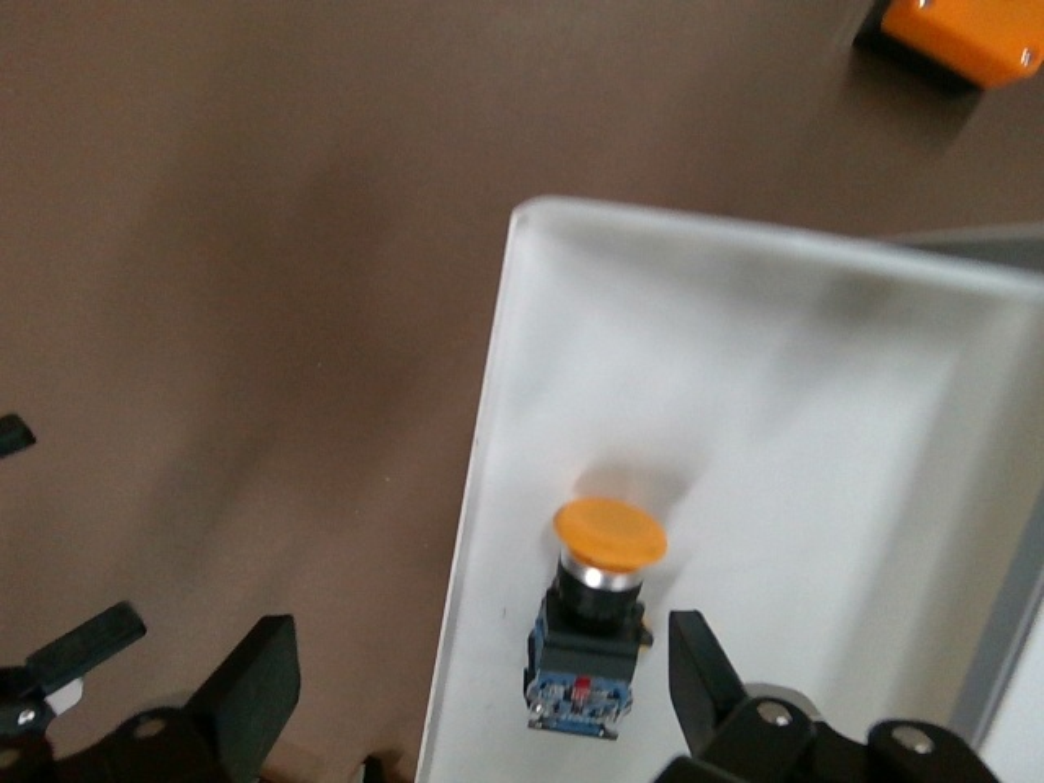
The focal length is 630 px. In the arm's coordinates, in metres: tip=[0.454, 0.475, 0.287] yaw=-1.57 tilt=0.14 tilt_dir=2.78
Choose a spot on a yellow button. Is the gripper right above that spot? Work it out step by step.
Yellow button: at (607, 534)
Where the gripper would land: (504, 507)
Gap right in the image ≈ 0.037 m
Gap up in the image ≈ -0.002 m
Image right, in the arm's axes = (cos(yaw), sin(yaw)) = (cos(-1.57), sin(-1.57)) = (0.001, -1.000)
Image up, in the arm's axes = (-sin(yaw), cos(yaw)) = (1.000, 0.001)
Move = gap right × image right + gap up × image up = 0.037 × (0.001, -1.000) + (-0.002) × (1.000, 0.001) = (-0.002, -0.037) m
Goal = tip + move = (0.454, 0.475) + (-0.002, -0.037) = (0.452, 0.438) m
Distance to move = √((-0.002)² + (-0.037)²) = 0.037 m
Lined up (within 0.02 m)? 0.037 ≥ 0.02, so no
